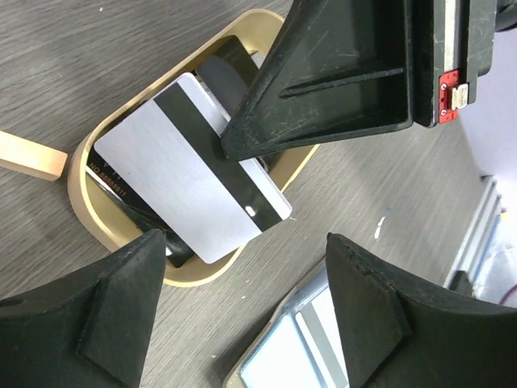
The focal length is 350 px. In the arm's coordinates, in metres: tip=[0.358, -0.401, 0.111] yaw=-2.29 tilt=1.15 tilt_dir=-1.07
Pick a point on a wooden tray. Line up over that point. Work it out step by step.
Wooden tray: at (256, 26)
Where the gripper would land: (204, 240)
Error right in the image ≈ 0.047 m
Error up in the image ≈ 0.147 m
Image right, in the arm's axes = (cos(yaw), sin(yaw)) = (cos(-2.29), sin(-2.29)) = (-0.659, -0.752)
Image up, in the arm's axes = (-sin(yaw), cos(yaw)) = (0.752, -0.659)
Move = error right × image right + error up × image up = 0.047 × (-0.659, -0.752) + 0.147 × (0.752, -0.659) = (0.080, -0.132) m
Target = tip + move = (0.358, -0.401) + (0.080, -0.132) = (0.438, -0.533) m
Distance to move = √(0.080² + (-0.132)²) = 0.154 m
Lined up before the move (within 0.02 m)? 0.154 ≥ 0.02, so no
